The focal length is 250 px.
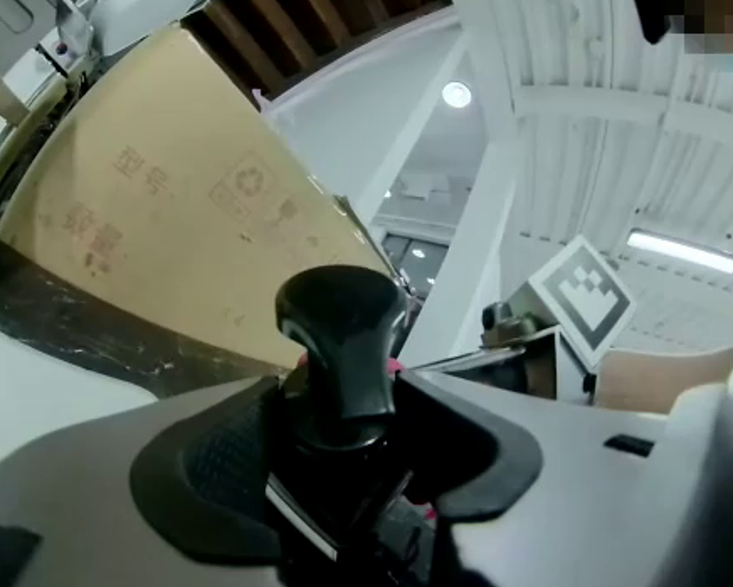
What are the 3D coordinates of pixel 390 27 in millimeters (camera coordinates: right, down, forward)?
(200, -1580, 1037)

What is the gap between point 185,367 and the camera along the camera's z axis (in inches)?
7.98

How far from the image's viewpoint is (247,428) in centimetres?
8.5

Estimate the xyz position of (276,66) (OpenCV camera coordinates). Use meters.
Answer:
(-0.591, -1.553, 1.250)

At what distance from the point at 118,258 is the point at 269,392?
0.230 meters

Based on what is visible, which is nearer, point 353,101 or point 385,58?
point 353,101

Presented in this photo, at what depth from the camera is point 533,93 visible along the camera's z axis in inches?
49.34

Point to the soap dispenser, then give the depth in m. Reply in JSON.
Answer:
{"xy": [343, 320], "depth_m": 0.100}

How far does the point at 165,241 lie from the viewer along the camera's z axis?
209 millimetres

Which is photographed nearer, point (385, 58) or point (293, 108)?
point (385, 58)

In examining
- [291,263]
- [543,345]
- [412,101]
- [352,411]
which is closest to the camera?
[352,411]

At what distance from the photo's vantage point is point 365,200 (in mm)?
751

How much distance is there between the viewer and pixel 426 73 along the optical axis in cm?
88.9

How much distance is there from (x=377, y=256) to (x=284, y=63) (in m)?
1.720

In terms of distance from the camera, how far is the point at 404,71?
98.7cm

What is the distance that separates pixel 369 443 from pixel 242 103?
30.7 centimetres

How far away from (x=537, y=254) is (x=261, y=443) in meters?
3.816

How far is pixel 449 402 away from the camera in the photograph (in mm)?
87
